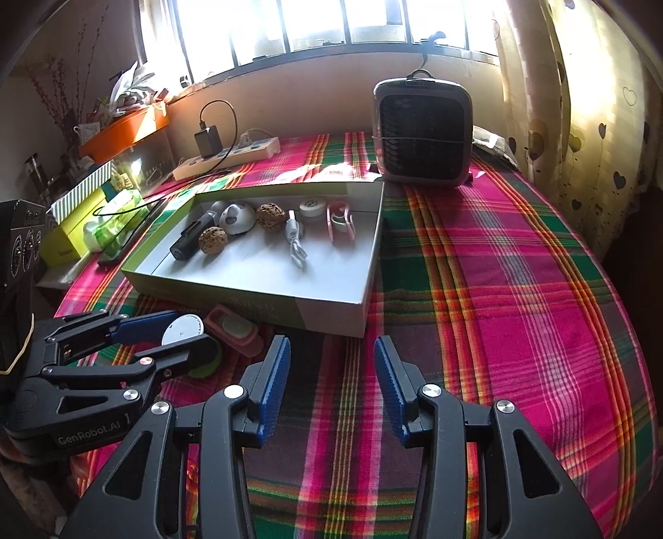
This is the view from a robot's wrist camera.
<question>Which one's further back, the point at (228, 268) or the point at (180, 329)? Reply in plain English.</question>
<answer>That would be the point at (228, 268).</answer>
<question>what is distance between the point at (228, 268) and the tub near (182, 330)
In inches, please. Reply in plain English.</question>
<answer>About 3.6 in apart.</answer>
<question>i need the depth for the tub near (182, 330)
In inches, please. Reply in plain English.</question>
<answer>I'd say 5.6 in.</answer>
